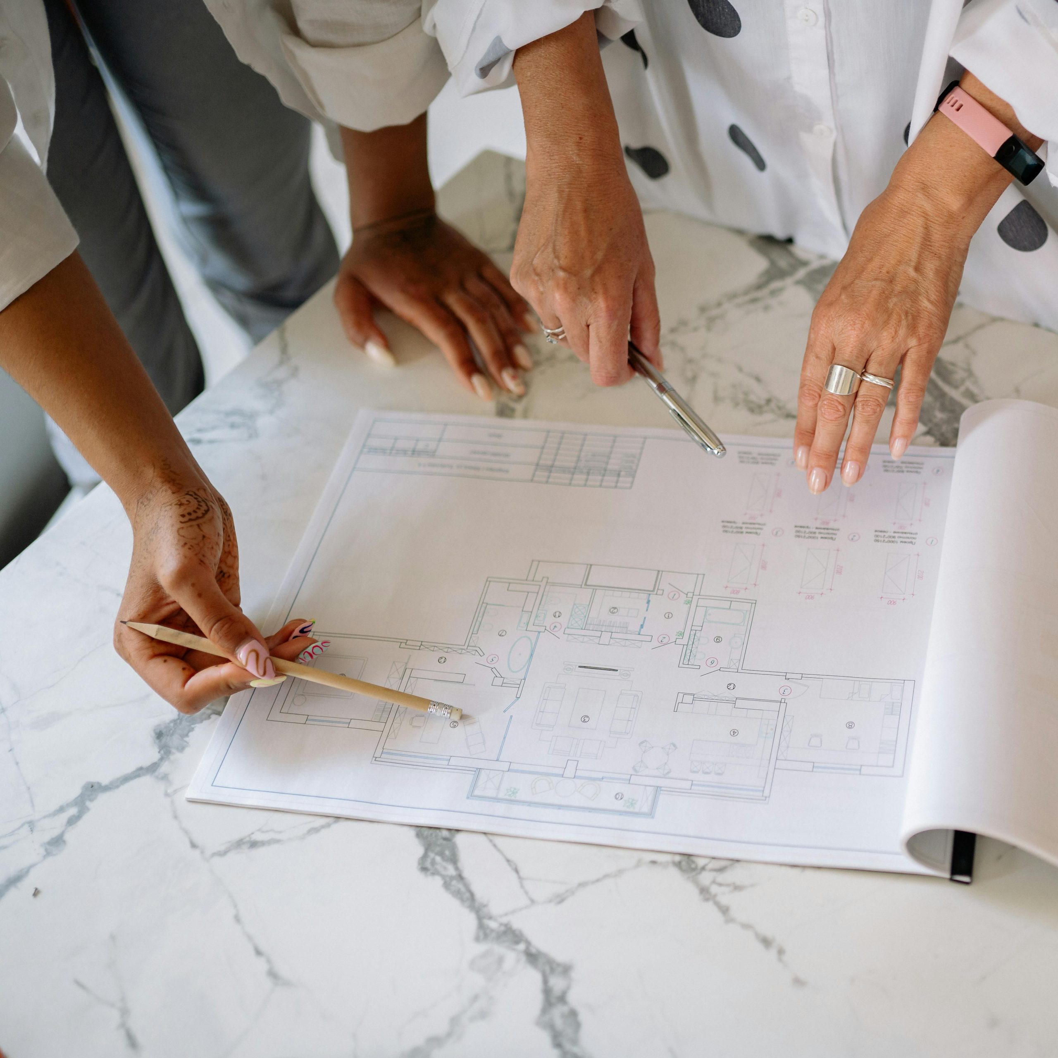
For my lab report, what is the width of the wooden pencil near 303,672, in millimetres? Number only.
7
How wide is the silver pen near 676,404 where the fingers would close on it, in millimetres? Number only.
11
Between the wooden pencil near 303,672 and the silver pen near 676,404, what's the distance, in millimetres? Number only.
258
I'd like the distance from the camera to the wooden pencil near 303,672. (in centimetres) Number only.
77.8
